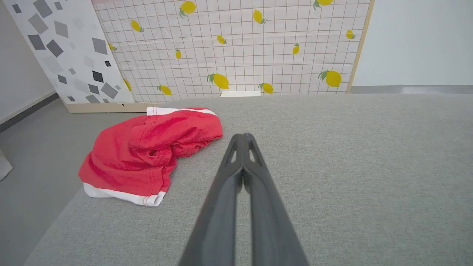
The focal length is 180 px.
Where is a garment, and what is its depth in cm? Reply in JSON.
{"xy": [148, 151], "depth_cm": 27.2}
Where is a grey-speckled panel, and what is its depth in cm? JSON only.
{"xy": [63, 47], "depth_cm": 94.3}
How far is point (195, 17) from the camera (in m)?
0.81
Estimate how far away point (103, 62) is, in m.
0.97
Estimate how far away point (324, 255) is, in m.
0.18
